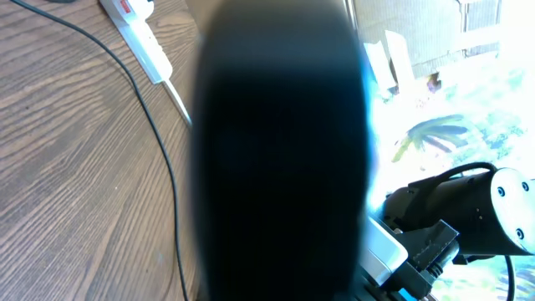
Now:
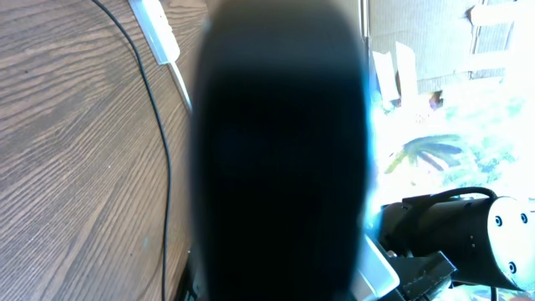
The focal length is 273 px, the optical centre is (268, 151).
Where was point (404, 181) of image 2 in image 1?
[412, 167]
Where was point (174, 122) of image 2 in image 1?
[174, 138]
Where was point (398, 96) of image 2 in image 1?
[395, 83]
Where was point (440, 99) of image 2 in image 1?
[438, 80]
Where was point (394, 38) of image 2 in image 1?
[382, 26]
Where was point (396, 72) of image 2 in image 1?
[390, 60]
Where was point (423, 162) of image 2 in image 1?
[429, 146]
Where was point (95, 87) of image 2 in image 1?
[94, 113]
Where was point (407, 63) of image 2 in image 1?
[399, 50]
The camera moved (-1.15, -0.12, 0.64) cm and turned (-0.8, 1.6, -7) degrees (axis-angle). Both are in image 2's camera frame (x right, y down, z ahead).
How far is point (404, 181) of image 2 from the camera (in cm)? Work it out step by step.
Match in image 1: (412, 167)
Lens distortion: small
Without the rotation = (412, 167) rotated by (0.8, -1.6, 7) degrees = (400, 180)
Shift in x = 400 - 404 = -4 px, too small to triangulate
Depth ≈ 115.0 cm
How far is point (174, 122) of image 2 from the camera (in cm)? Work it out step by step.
Match in image 1: (174, 138)
Lens distortion: small
Without the rotation = (174, 138) rotated by (0.8, -1.6, 7) degrees = (168, 122)
Shift in x = 168 - 174 = -6 px, too small to triangulate
Depth ≈ 49.6 cm
